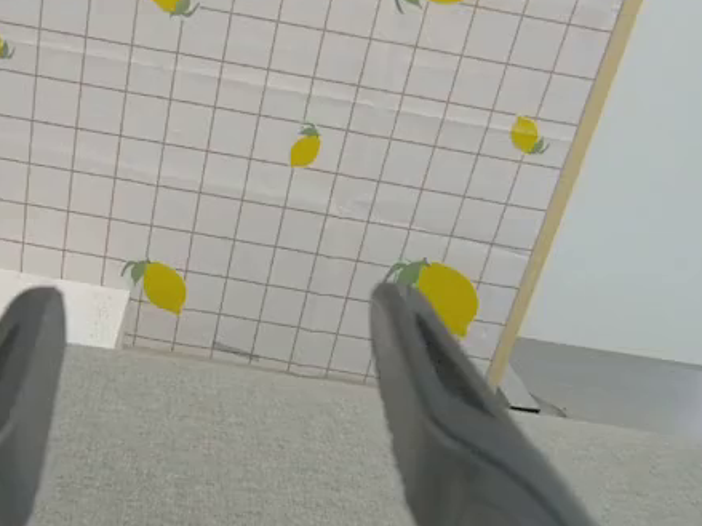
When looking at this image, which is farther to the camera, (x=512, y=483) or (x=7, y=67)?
(x=7, y=67)

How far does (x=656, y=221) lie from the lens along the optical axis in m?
1.224

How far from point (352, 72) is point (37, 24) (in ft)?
1.132

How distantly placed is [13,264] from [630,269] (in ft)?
2.900

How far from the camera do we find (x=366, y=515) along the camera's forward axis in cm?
33.9

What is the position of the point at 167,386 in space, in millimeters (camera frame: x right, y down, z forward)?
(-95, 64, 400)

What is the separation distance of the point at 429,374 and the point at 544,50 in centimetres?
86.5

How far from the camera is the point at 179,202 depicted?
902 millimetres

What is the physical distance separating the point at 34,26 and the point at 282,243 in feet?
1.233

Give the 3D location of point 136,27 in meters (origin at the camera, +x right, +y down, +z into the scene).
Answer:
(-0.226, -0.254, 0.810)

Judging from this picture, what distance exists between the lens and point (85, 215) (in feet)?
2.920

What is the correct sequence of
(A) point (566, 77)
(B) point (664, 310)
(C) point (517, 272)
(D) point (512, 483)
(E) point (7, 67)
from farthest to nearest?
(B) point (664, 310) > (C) point (517, 272) > (A) point (566, 77) > (E) point (7, 67) > (D) point (512, 483)

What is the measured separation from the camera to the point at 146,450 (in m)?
0.340

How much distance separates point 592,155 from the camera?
116.3 cm

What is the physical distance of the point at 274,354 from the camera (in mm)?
994

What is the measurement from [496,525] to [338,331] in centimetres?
93.3

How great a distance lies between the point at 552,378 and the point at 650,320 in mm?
165

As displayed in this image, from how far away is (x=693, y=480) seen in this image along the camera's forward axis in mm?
453

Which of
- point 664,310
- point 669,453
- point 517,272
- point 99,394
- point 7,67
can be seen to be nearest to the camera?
point 99,394

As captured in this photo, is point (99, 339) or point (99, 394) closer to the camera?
point (99, 394)

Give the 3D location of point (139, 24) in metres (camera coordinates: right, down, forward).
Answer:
(-0.223, -0.257, 0.809)

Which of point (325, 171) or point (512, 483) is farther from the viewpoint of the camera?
point (325, 171)

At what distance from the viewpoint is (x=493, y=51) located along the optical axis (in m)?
0.887
